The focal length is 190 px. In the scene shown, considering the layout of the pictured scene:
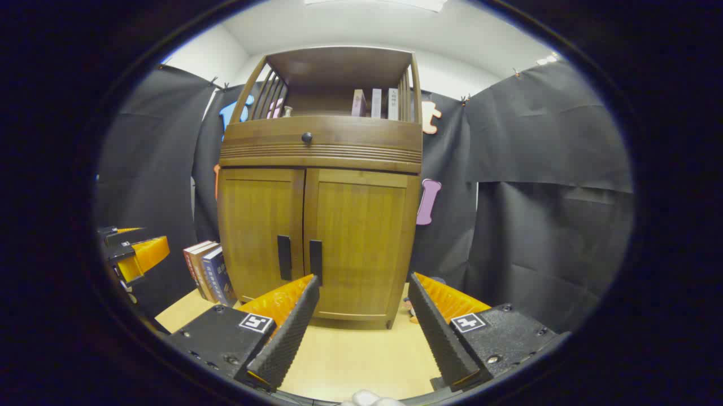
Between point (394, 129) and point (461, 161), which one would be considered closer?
point (394, 129)

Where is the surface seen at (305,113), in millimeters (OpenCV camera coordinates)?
(-280, -521, 740)

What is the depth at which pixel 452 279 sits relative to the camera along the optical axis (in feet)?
3.421

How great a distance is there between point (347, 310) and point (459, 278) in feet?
2.986

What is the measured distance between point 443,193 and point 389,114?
2.110 feet

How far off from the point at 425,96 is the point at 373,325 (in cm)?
144.6

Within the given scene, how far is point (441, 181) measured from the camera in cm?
101.1

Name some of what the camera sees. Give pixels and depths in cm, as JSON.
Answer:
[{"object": "brown wooden shoe cabinet", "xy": [322, 158], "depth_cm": 40.8}, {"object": "round knob", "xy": [306, 137], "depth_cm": 38.5}]

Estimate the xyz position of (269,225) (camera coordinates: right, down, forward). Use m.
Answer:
(-0.251, 0.054, 0.433)

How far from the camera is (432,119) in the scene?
0.953 m

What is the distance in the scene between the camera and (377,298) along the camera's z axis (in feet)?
1.568

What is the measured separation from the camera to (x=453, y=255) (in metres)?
1.056

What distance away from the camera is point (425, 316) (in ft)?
0.321

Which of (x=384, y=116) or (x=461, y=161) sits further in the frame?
(x=461, y=161)

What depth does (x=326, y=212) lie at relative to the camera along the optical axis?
16.96 inches

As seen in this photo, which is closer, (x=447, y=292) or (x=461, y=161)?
(x=447, y=292)

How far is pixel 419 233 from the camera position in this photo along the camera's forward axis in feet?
3.391

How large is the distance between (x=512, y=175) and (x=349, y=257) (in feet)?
2.775
